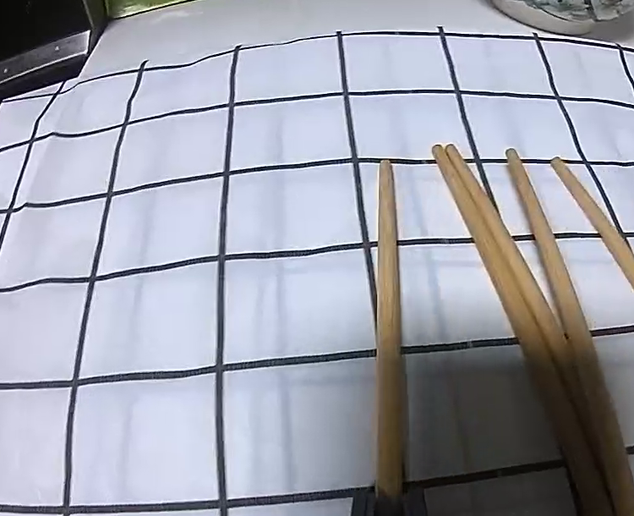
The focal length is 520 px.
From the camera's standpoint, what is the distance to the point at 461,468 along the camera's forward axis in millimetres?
124

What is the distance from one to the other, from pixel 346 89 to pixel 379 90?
0.046 ft

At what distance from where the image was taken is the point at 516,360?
14.2 cm

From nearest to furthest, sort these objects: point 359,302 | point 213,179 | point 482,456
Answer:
point 482,456
point 359,302
point 213,179

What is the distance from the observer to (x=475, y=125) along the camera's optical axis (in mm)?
204

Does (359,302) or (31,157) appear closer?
(359,302)

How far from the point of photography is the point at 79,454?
0.432ft

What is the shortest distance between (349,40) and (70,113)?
132mm

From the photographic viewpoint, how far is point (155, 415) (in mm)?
138

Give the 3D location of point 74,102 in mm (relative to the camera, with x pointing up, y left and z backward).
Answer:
(80, 117, -224)

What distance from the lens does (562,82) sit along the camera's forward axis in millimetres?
216

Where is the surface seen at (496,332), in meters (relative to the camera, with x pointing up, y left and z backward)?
(-0.021, -0.054, -0.148)

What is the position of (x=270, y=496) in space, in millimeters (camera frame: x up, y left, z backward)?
(-61, 13, -123)

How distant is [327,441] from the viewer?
0.431 ft

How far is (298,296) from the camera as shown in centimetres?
16.0

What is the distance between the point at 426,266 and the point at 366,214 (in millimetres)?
29

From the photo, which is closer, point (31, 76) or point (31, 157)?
point (31, 157)

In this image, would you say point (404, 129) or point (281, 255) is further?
point (404, 129)

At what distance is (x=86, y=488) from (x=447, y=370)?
110 mm

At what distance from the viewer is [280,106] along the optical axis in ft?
0.694

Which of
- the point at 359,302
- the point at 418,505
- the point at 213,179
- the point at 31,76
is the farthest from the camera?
the point at 31,76

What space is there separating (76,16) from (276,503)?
30.6 centimetres

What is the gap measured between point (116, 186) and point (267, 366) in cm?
10.2
